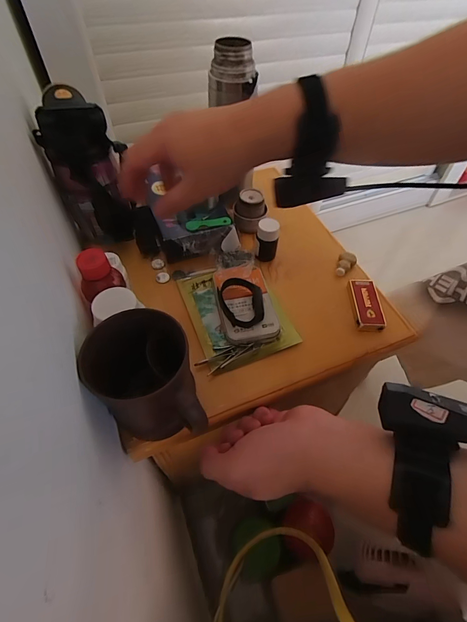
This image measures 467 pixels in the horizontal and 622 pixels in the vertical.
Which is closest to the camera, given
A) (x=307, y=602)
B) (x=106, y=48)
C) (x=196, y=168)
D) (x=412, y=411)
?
(x=412, y=411)

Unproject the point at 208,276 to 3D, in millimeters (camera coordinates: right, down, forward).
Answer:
(-33, -48, 447)

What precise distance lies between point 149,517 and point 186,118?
1.234ft

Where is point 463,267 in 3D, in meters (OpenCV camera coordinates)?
(0.406, -0.078, 0.564)

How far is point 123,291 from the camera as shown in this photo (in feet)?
1.061

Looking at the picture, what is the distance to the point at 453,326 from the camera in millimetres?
575

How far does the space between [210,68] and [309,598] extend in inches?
31.77

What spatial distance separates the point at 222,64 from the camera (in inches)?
15.32

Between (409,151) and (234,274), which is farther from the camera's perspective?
(234,274)

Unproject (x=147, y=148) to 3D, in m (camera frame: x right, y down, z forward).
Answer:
(-0.078, -0.149, 0.298)

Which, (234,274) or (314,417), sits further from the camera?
(234,274)

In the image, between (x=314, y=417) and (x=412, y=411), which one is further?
(x=314, y=417)

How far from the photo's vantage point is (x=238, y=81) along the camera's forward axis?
15.72 inches

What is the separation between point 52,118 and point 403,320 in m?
0.480

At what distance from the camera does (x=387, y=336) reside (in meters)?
0.403

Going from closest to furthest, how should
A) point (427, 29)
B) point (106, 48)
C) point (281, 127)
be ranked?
1. point (281, 127)
2. point (106, 48)
3. point (427, 29)

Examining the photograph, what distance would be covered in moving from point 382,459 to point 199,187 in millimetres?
282

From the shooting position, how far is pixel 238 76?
39.5 centimetres

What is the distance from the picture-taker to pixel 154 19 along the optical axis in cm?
32.4

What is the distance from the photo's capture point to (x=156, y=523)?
0.328 m

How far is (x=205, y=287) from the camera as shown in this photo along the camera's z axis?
17.21 inches

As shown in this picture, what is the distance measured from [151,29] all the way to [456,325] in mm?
621

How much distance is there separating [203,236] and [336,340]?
0.222 meters
